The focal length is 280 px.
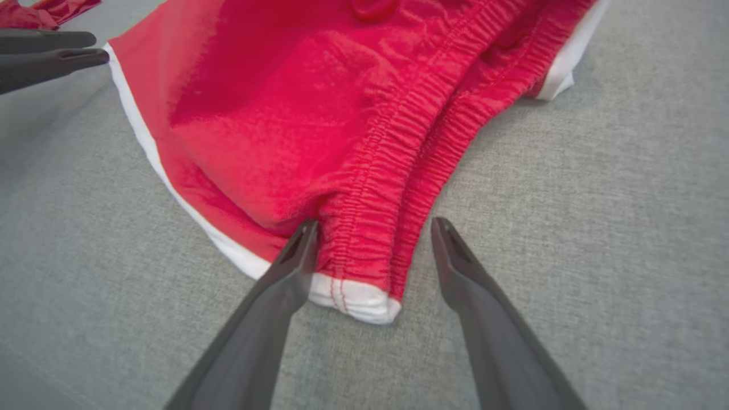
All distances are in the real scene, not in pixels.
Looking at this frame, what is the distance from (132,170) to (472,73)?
193mm

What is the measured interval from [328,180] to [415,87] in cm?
5.2

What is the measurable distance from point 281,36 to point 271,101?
0.096 feet

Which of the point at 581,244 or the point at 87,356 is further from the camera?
the point at 87,356

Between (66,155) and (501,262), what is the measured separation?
0.273 m

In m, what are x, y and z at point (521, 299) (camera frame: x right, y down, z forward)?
(0.055, 0.034, 0.099)

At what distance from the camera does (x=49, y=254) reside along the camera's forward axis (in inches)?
6.01

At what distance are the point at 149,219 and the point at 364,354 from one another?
12.9cm

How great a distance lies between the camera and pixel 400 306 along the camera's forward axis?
0.102 m

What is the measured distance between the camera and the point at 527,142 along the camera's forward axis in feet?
0.413

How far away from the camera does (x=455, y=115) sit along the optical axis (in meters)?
0.118

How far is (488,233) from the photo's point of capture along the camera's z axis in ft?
0.361

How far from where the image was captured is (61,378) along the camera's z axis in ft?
0.428

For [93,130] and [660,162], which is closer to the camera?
[660,162]

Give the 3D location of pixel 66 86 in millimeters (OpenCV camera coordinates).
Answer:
(-258, -103, 229)

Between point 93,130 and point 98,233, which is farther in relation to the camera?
point 93,130

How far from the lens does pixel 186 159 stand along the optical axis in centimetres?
13.5

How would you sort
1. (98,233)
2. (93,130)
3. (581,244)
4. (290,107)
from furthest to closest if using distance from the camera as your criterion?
(93,130) > (98,233) > (290,107) > (581,244)

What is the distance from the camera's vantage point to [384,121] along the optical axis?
108mm

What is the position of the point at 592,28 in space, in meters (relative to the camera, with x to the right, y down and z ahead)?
(0.096, -0.074, 0.114)

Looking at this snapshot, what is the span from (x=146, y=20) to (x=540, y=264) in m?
0.326

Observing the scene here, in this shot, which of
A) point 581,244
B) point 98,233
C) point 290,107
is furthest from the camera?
point 98,233

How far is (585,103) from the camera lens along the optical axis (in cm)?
13.2
